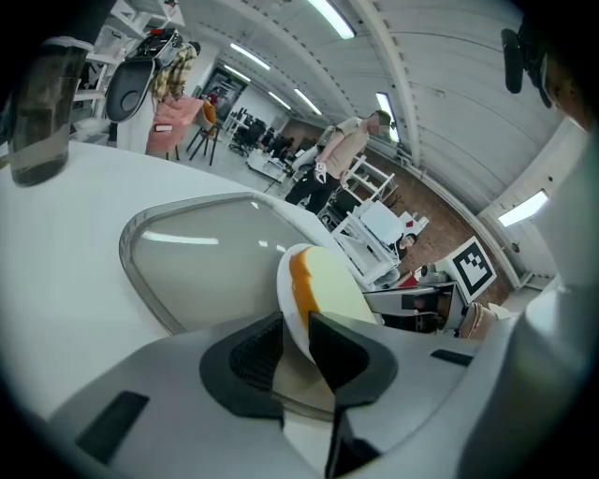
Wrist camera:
Prompt: which is nearer, the point at <403, 240> or the point at <314, 127>
[A] the point at <403, 240> [B] the point at <314, 127>
Response: A

Prompt: please estimate depth for the point at <409, 229>
[A] 1719cm [B] 909cm [C] 481cm [D] 254cm
Response: D

Prompt: In this picture, how far from the camera is the point at <174, 300>?
[A] 13cm [B] 8cm
Response: B

Prompt: depth of the point at <230, 146>
[A] 343cm [B] 671cm [C] 175cm [D] 1313cm
Response: A

Prompt: What's the camera depth reading for the point at <198, 131>?
[A] 164cm [B] 268cm
Response: A

Prompt: Straight-line distance, the point at <403, 240> to the point at <314, 127>?
[A] 285cm [B] 457cm [C] 734cm [D] 177cm
Response: B

